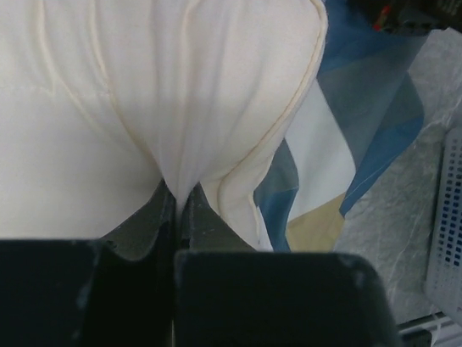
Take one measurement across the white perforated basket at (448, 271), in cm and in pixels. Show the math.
Physical size ~ 27.2 cm
Edge pixels: (448, 134), (448, 315)
Size in pixels = 315 - 134 = 181 px
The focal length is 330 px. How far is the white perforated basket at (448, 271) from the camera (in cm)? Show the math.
Depth = focal length * physical size / size in pixels = 330 * 27.2 / 181 = 49.6 cm
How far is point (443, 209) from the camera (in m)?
0.505
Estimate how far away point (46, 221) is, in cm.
21.2
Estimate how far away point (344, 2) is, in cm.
35.5
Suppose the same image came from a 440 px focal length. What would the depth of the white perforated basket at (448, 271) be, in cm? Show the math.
Depth = focal length * physical size / size in pixels = 440 * 27.2 / 181 = 66.1 cm
